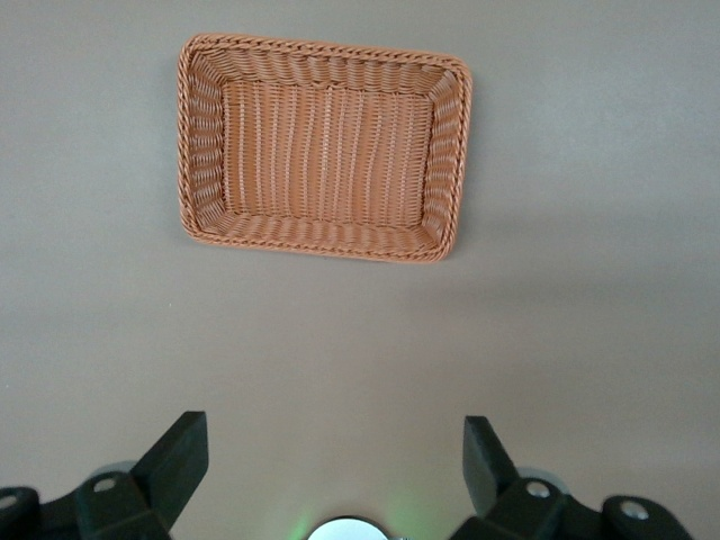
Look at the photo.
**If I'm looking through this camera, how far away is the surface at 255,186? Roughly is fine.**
589 millimeters

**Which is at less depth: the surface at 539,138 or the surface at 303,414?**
the surface at 539,138

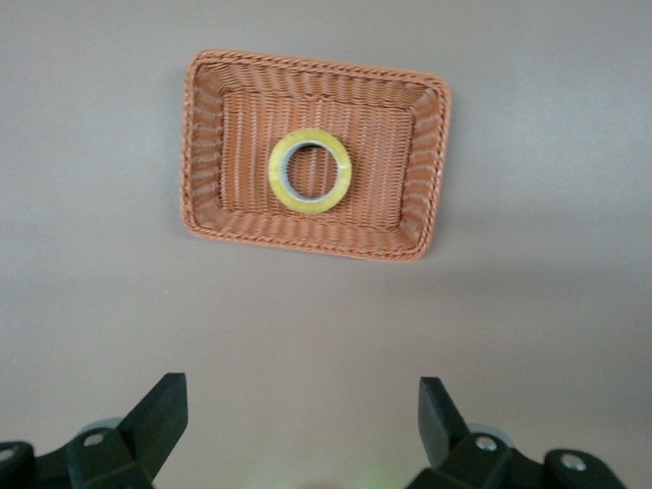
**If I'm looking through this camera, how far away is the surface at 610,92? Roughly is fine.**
550 millimeters

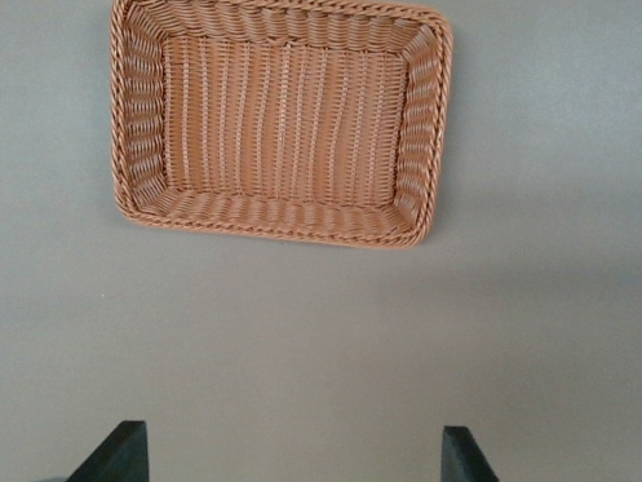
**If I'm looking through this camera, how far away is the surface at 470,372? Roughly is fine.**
633 millimeters

